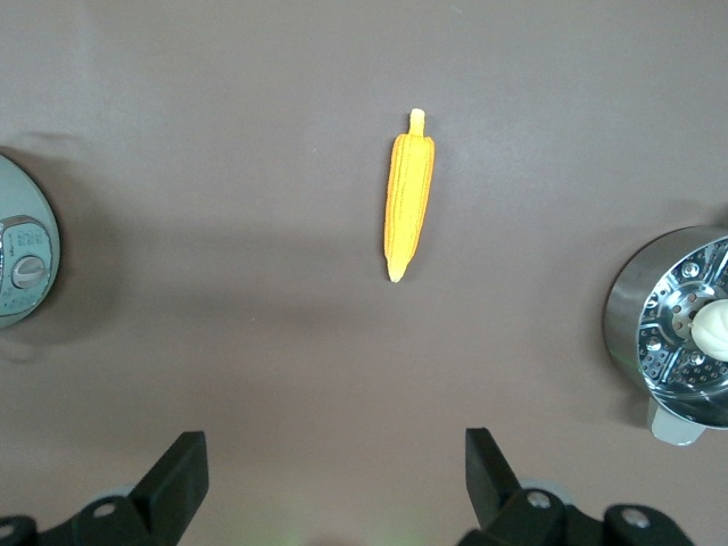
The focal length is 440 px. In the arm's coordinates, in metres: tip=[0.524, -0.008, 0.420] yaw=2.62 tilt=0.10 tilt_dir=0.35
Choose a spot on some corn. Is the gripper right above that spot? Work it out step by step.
Corn: pixel (413, 152)
Going straight down, the gripper lands at: (375, 259)
Gap right in the picture ≈ 0.048 m
Gap up in the picture ≈ 0.131 m
Picture right, in the arm's axes = (cos(yaw), sin(yaw)) = (cos(2.62), sin(2.62)) = (-0.867, 0.498)
Picture up, in the arm's axes = (-sin(yaw), cos(yaw)) = (-0.498, -0.867)
Move = gap right × picture right + gap up × picture up = 0.048 × (-0.867, 0.498) + 0.131 × (-0.498, -0.867) = (-0.107, -0.090) m
New position = tip + move = (0.524, -0.008) + (-0.107, -0.090) = (0.417, -0.098) m
Distance to move = √((-0.107)² + (-0.090)²) = 0.140 m
Lined up (within 0.02 m)? 0.140 ≥ 0.02, so no
